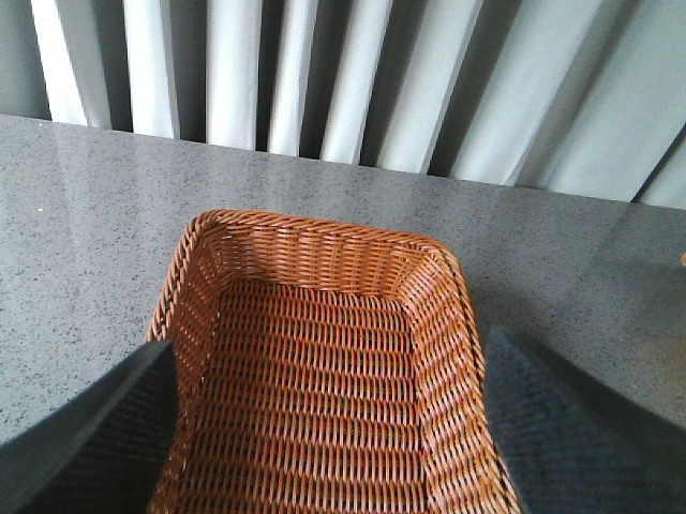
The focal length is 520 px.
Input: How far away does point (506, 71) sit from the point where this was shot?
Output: 62.4 centimeters
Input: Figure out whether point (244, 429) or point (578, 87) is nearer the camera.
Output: Point (244, 429)
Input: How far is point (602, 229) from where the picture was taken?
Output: 68.0 centimeters
